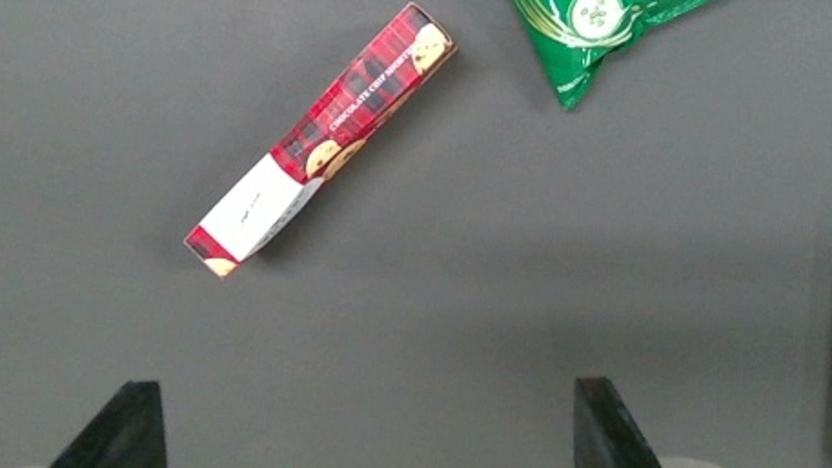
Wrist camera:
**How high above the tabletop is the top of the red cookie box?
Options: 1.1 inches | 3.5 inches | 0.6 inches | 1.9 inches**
3.5 inches

